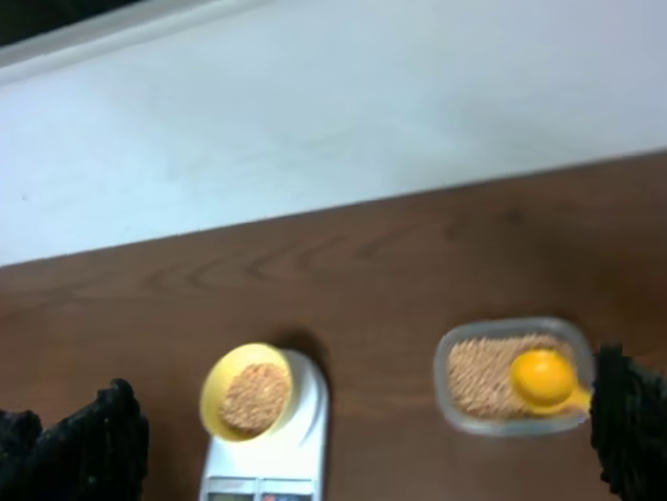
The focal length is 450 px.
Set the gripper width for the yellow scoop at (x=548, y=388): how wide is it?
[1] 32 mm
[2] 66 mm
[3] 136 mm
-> 2
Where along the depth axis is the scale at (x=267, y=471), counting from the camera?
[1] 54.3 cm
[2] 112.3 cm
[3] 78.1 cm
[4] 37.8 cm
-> 1
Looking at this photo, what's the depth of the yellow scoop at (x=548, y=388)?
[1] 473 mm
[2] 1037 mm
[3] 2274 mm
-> 1
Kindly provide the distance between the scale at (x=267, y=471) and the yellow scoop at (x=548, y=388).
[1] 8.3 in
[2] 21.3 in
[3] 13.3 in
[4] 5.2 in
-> 3
